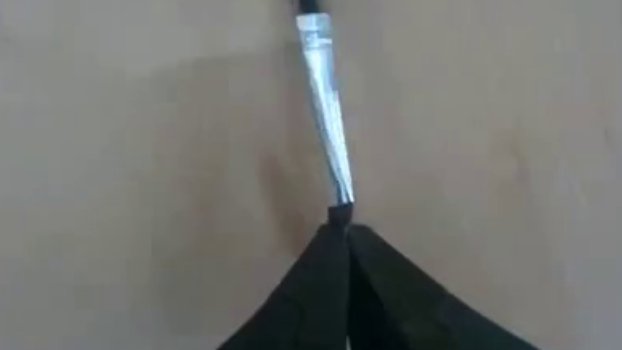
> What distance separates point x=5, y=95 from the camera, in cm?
Close to 12.3cm.
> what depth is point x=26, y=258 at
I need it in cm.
The camera is 12.5cm from point x=26, y=258.
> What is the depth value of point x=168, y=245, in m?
Roughly 0.130m from the viewpoint.
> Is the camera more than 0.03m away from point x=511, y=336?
Yes
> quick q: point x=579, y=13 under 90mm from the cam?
No
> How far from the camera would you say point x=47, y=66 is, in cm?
I'd say 12.4cm.
